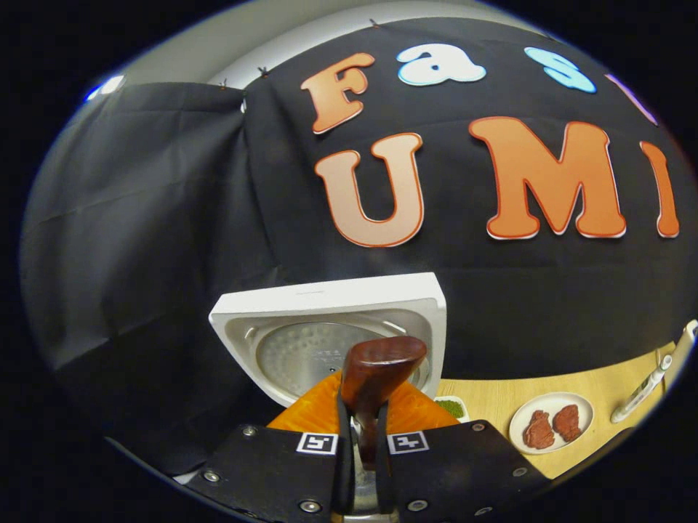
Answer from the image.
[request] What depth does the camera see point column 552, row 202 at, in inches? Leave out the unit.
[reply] 12.9
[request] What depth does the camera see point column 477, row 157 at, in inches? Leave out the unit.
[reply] 15.5
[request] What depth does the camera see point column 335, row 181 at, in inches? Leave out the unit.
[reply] 21.6
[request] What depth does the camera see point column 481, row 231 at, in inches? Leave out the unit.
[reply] 17.3
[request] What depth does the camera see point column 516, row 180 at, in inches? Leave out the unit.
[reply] 14.3
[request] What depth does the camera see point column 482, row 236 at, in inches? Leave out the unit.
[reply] 17.4
